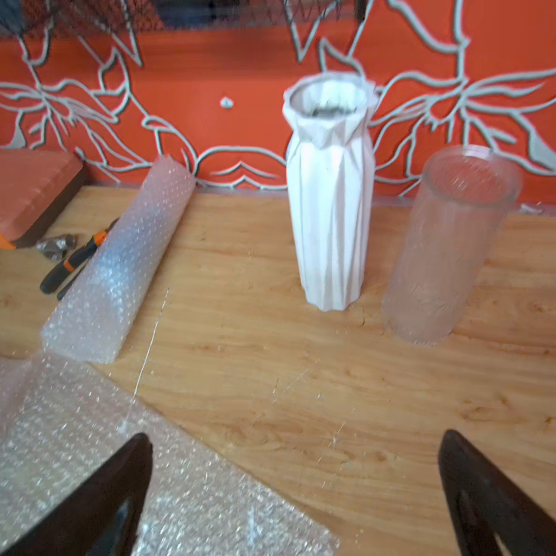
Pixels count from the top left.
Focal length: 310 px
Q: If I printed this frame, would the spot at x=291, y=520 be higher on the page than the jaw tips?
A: no
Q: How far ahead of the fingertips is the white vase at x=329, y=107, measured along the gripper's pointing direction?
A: 233 mm
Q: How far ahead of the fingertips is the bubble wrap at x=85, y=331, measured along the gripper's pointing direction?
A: 229 mm
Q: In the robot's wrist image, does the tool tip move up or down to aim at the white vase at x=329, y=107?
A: up
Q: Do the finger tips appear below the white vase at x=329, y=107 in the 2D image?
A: yes
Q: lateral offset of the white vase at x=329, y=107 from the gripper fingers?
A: 25 mm to the right
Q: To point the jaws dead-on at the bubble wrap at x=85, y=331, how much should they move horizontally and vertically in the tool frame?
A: 247 mm to the left, then 131 mm down
